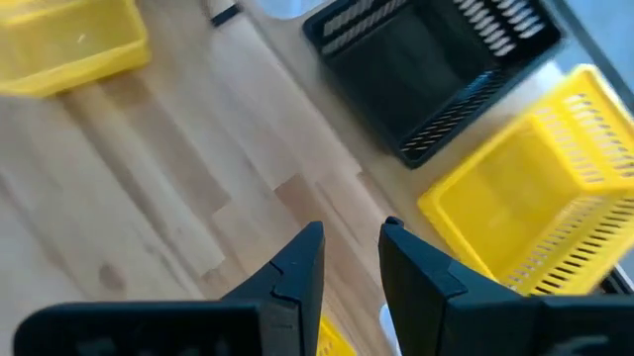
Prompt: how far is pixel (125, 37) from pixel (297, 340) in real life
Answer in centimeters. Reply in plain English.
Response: My estimate is 42.8 cm.

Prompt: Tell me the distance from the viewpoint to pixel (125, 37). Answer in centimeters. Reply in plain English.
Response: Approximately 36.6 cm.

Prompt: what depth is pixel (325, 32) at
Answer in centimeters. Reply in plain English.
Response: I'd estimate 21.1 cm.

